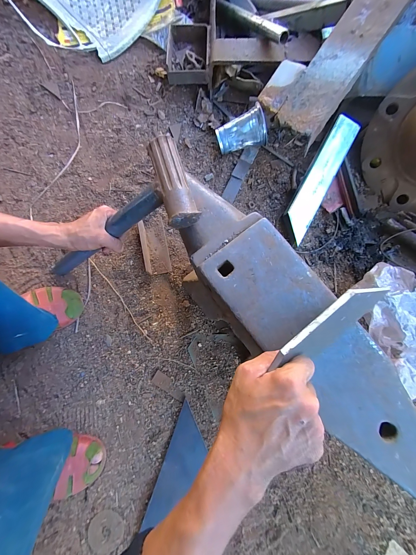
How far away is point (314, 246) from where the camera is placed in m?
0.543

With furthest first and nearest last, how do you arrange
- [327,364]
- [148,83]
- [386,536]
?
[148,83]
[386,536]
[327,364]

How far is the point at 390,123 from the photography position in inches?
20.61

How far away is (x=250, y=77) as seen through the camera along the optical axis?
1.989ft

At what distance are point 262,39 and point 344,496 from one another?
1017 mm

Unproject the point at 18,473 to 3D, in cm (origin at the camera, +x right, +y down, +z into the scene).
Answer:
(-25.4, 26.3, 30.1)

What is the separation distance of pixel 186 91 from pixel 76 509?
3.273ft

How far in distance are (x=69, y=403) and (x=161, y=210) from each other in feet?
1.533

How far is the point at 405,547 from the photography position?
41.1cm

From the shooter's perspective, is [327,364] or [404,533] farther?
[404,533]

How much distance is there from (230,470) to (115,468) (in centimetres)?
36.9

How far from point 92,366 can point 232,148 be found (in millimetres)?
597

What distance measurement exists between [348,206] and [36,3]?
1100 mm

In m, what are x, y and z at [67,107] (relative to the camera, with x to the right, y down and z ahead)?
(-0.389, -0.469, 0.621)

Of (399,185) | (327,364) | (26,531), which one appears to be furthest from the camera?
(399,185)

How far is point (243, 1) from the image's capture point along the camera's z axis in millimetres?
662

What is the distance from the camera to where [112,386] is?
1.533 ft

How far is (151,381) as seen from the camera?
465mm

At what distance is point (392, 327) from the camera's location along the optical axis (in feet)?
1.456

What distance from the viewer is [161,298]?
51.2 centimetres

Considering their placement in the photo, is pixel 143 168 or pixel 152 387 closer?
pixel 152 387

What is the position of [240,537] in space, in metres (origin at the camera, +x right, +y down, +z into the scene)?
(0.060, 0.474, 0.411)
